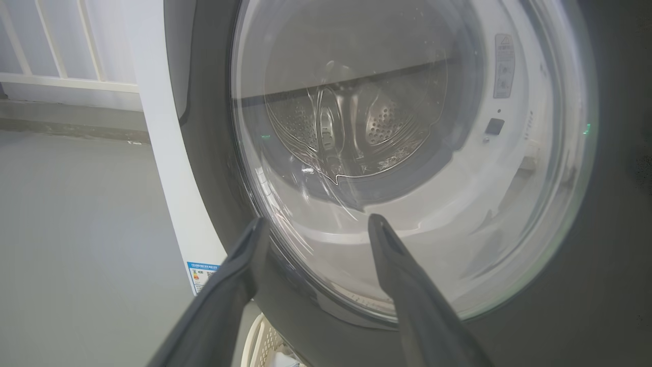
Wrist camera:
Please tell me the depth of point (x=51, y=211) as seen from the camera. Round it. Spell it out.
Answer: sixty-nine centimetres
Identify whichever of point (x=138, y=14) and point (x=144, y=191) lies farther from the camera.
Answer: point (x=144, y=191)
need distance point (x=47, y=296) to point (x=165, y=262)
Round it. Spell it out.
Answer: twenty-three centimetres
